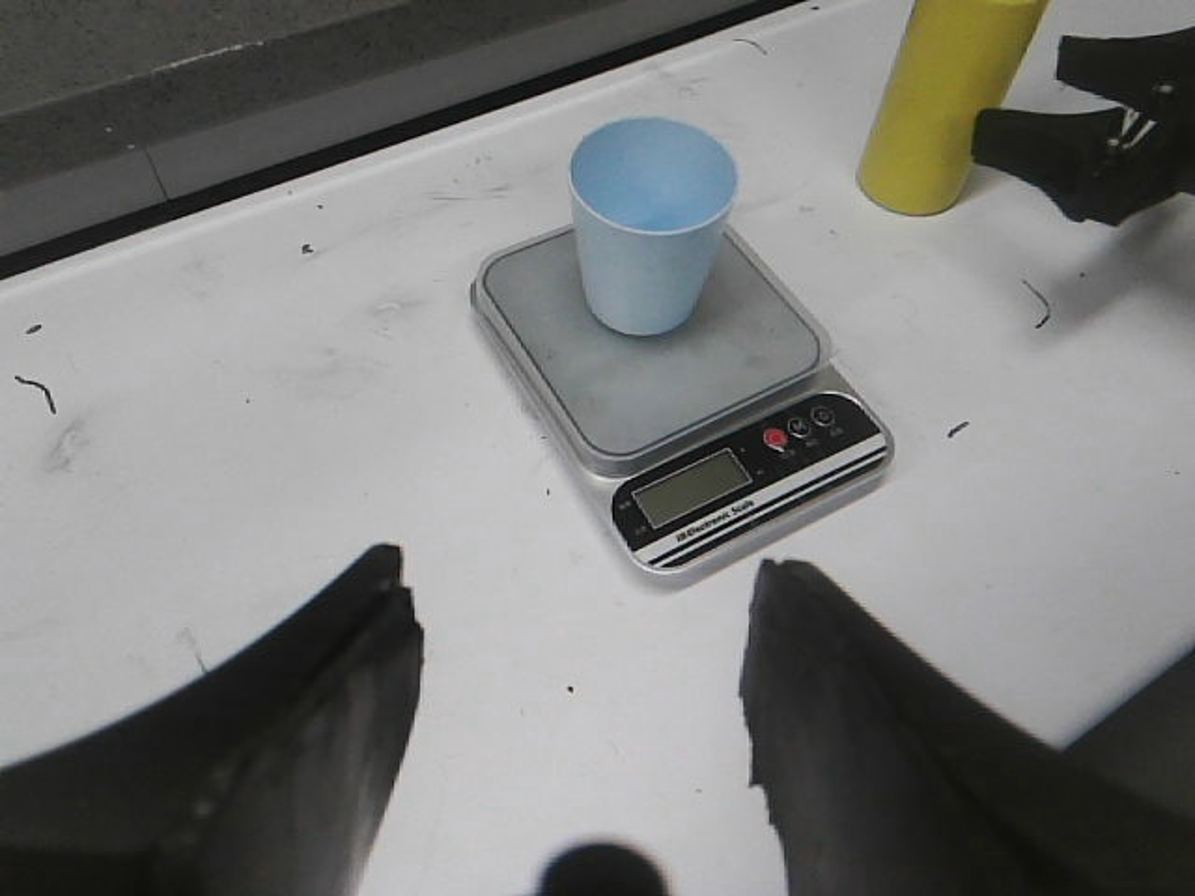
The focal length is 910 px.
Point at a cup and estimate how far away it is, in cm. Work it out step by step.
Position in the image: (654, 182)
Endpoints: (653, 118), (653, 333)
Apparent size = 333 - 118 = 215 px
Actual size: about 9.9 cm
Distance = focal length * actual size / apparent size = 910 * 9.9 / 215 = 41.9 cm
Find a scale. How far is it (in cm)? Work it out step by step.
Position in the image: (716, 434)
Endpoints: (561, 444), (796, 302)
Apparent size = sqrt((796 - 561)^2 + (444 - 302)^2) = 275 px
Actual size: about 14.3 cm
Distance = focal length * actual size / apparent size = 910 * 14.3 / 275 = 47.3 cm
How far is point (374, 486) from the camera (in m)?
0.44
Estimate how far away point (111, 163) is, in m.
0.50
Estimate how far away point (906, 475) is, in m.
0.45
